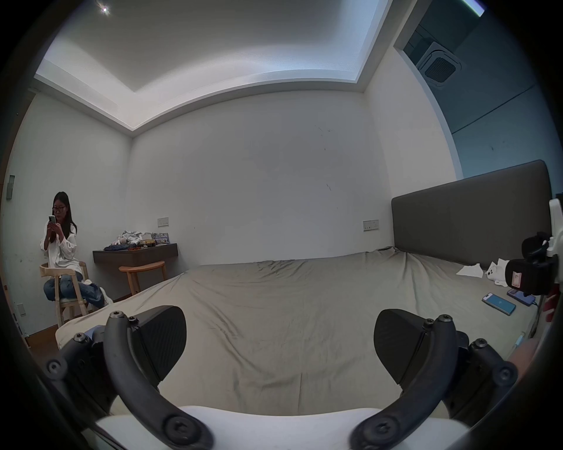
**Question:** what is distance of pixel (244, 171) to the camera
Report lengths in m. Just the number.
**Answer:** 1.53

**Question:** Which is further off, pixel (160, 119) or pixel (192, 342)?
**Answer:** pixel (160, 119)

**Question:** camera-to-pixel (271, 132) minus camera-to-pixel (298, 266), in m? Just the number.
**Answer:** 0.24

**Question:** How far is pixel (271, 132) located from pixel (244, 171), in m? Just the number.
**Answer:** 0.49

